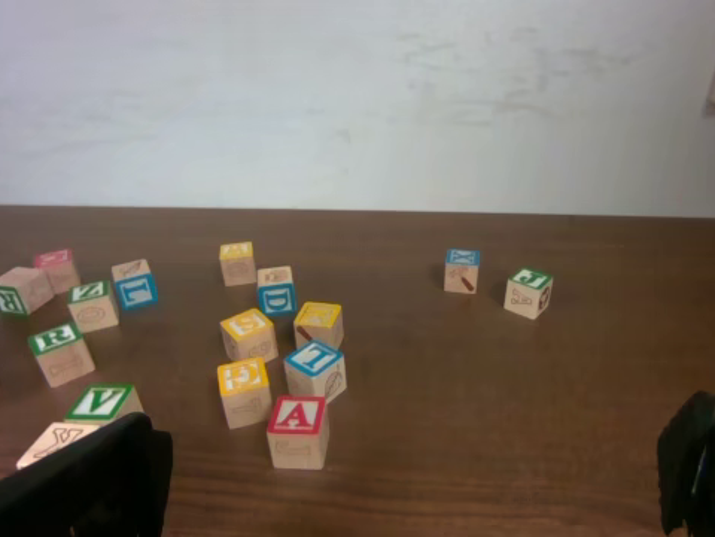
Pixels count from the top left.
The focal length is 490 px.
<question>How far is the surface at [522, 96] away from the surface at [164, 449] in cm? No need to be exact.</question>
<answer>Around 55 centimeters</answer>
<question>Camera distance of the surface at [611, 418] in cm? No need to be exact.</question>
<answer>Around 31 centimeters</answer>
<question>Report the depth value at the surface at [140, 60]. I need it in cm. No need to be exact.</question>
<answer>Around 57 centimeters</answer>
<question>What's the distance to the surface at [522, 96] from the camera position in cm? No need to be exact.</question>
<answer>Around 54 centimeters</answer>
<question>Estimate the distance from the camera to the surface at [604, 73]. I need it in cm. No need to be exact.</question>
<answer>Around 52 centimeters</answer>
